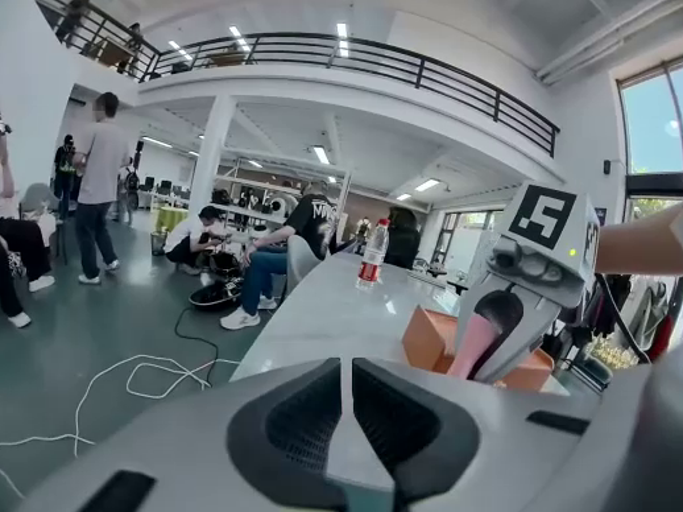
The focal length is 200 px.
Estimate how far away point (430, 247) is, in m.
5.417
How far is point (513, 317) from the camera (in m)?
0.148
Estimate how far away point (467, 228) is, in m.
4.632
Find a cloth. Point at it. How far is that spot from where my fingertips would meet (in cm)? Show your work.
Where the fingertips would meet: pixel (357, 355), depth ≈ 11.0 cm
Cloth: pixel (313, 218), depth ≈ 139.2 cm
Forward = object depth - fingertip depth = 139.2 - 11.0 = 128.2 cm
Right of the fingertips ≈ -22.7 cm
Down from the fingertips ≈ -37.6 cm
Distance = √(forward² + right² + down²) = √(128.2² + (-22.7)² + (-37.6)²) = 135.5 cm
